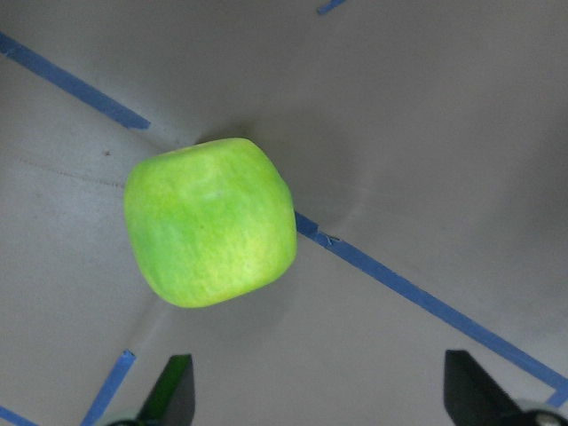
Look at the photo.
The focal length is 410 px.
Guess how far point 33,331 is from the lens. Close to 27.2 centimetres.
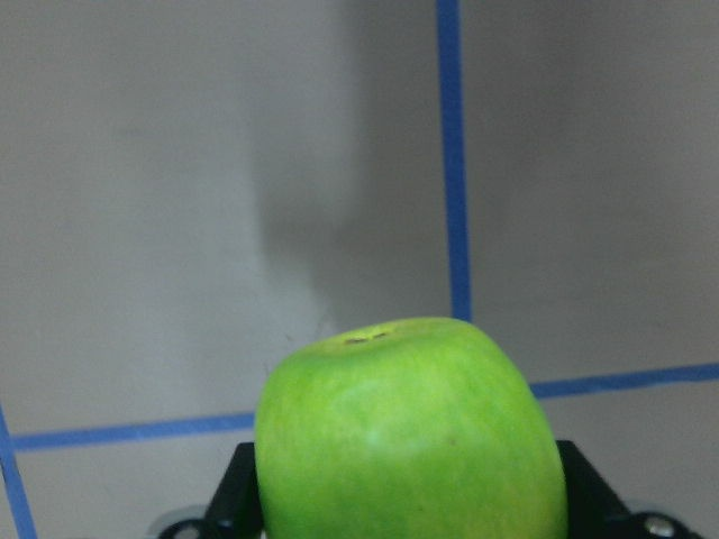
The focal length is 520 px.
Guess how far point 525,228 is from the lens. Close to 23.8 centimetres.
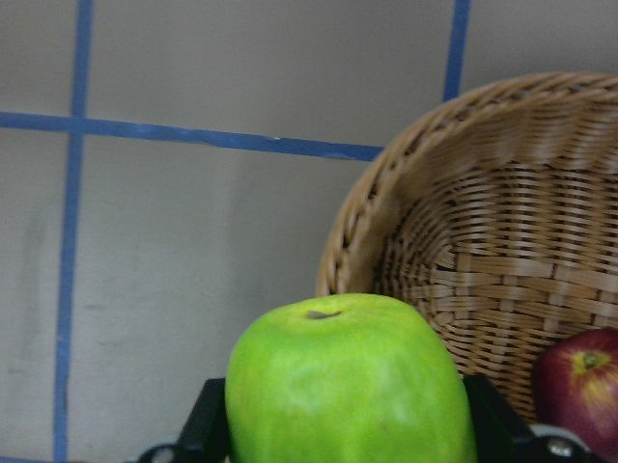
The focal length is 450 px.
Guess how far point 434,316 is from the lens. Close to 28.0 centimetres.
